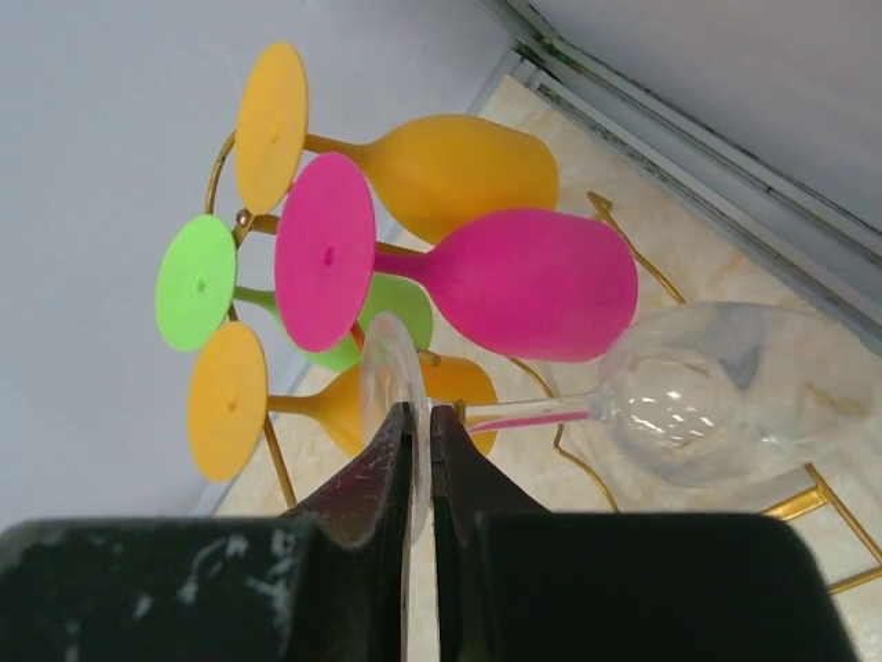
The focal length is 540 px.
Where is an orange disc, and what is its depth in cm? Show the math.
Pixel: (230, 382)
Opposite edges: (221, 481), (235, 321)
Size in pixels = sqrt((235 - 221)^2 + (481 - 321)^2) = 161 px
Physical size ≈ 7.4 cm
Distance = focal length * physical size / size in pixels = 540 * 7.4 / 161 = 24.8 cm
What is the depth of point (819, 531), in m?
0.37
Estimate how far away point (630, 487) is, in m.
0.46
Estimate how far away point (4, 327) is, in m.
0.56
